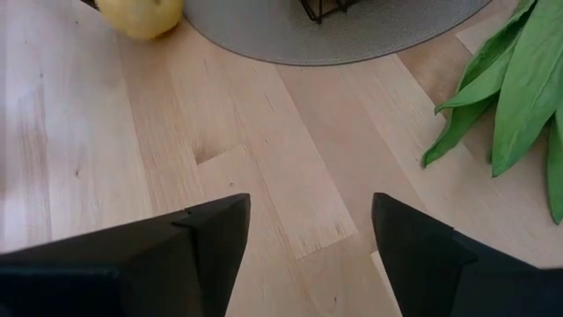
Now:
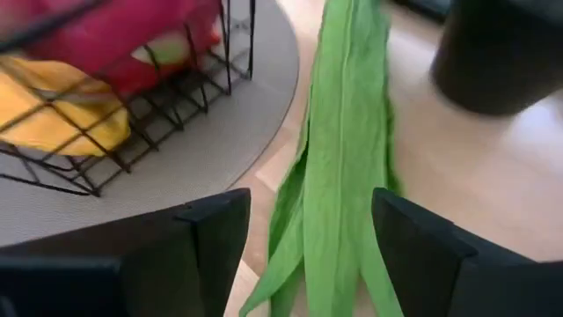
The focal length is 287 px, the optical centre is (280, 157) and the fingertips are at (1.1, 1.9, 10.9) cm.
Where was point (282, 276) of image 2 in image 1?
[475, 98]
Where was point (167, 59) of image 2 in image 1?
out of view
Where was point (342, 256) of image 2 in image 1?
[544, 92]
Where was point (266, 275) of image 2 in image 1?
[457, 96]
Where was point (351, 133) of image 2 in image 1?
out of view
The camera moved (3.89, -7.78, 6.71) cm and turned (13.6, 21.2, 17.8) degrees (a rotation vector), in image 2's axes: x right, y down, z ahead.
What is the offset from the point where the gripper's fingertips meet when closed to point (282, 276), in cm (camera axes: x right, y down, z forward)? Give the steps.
Match in image 1: (475, 98)
Lens distortion: small
Without the rotation = (475, 98) rotated by (-13.6, -21.2, -17.8) degrees = (331, 138)
Disparity in y = 138 - 276 = -138 px
Pixels from centre = 138 - 157 = -19 px
Depth = (focal length * move down - pixels from centre * move ahead) / disparity = (287 * (-7.78) - (-19) * 6.71) / (-138) = (-2232.86 - (-127.49)) / (-138) = -2105.37 / (-138) = 15.3 cm
Right of the camera = (x - centre x) * depth / focal length = (282 - 280) * 15.3 / 287 = 0.1 cm
Down from the camera = (y - centre y) * depth / focal length = (276 - 157) * 15.3 / 287 = 6.3 cm
From the fingertips = (right, down, depth) - fingertips = (0.1, 6.3, 15.3) - (1.1, 1.9, 10.9) = (-1.0, 4.4, 4.4) cm
Between the fingers? no
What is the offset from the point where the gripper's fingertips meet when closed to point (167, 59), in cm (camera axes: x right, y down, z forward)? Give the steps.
Match in image 1: out of view, so can't triangulate
Depth ≈ 18.8 cm
Right of the camera = (x - centre x) * depth / focal length = (167 - 280) * 18.8 / 287 = -7.4 cm
Down from the camera = (y - centre y) * depth / focal length = (59 - 157) * 18.8 / 287 = -6.4 cm
From the fingertips = (right, down, depth) - fingertips = (-7.4, -6.4, 18.8) - (1.1, 1.9, 10.9) = (-8.5, -8.3, 7.9) cm
Between the fingers? no
